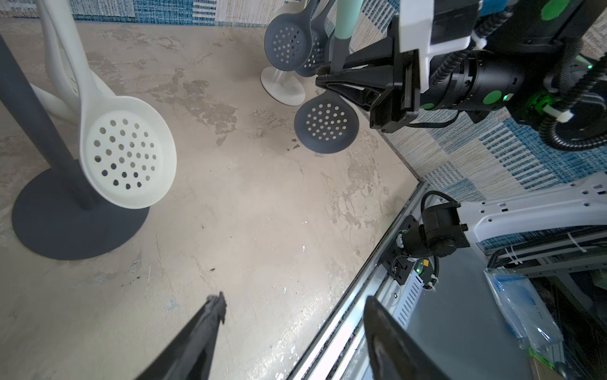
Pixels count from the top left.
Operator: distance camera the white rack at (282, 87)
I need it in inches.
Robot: 23.2
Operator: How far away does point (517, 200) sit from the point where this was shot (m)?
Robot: 0.375
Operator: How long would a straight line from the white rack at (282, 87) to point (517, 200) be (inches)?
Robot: 21.8
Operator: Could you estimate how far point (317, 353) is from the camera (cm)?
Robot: 33.5
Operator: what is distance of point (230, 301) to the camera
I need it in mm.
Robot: 313
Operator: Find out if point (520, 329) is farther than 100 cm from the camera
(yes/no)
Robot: No.
